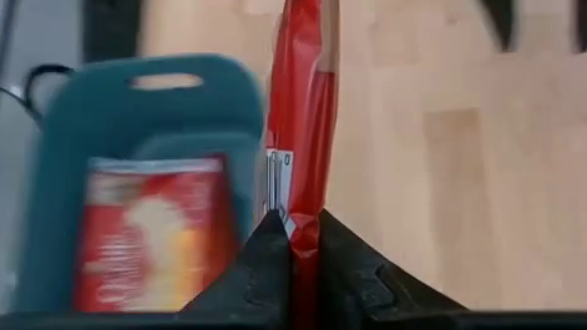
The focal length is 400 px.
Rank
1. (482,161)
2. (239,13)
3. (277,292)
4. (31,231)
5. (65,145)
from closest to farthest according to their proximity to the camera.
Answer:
(277,292)
(31,231)
(65,145)
(482,161)
(239,13)

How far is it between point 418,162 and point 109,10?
0.391m

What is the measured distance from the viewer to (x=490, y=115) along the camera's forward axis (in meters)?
0.372

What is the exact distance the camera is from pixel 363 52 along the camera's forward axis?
0.407 metres

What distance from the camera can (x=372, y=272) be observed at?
2.77 inches

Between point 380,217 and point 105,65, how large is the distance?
265 mm

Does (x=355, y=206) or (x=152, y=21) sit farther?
(x=152, y=21)

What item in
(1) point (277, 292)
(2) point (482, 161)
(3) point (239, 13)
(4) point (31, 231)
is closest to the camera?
(1) point (277, 292)

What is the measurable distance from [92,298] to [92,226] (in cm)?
5.4

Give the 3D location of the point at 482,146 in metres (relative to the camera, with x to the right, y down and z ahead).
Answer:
(0.166, -0.017, 0.367)

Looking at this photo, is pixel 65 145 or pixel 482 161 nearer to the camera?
pixel 65 145

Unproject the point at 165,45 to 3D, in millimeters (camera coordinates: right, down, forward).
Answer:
(-147, -136, 449)

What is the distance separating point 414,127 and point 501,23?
0.516 ft

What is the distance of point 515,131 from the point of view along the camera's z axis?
0.365 meters

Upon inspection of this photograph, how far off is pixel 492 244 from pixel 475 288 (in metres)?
0.039

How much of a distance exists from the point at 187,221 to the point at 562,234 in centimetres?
30.2

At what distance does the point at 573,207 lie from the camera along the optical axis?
34.4cm

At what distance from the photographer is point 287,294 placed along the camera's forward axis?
0.068 meters

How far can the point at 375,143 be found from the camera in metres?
0.383

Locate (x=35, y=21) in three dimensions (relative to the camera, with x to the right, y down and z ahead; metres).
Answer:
(-1.069, -0.594, 1.585)

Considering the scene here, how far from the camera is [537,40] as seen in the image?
382 millimetres

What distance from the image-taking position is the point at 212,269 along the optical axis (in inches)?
11.95
